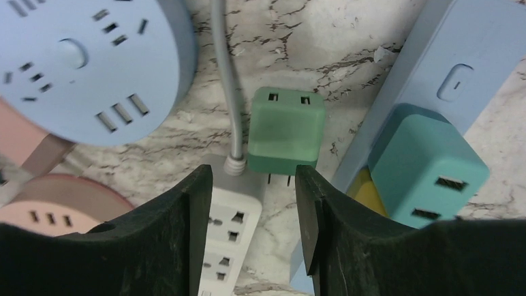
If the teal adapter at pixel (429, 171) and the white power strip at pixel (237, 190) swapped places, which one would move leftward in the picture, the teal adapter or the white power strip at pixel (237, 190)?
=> The teal adapter
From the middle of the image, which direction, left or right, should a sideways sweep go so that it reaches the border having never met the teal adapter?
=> Left
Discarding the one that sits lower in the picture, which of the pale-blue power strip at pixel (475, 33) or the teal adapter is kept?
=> The pale-blue power strip
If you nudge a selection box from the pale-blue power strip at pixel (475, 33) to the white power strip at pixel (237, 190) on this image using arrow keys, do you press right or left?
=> Left
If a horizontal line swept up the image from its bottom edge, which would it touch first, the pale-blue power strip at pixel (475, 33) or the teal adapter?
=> The teal adapter
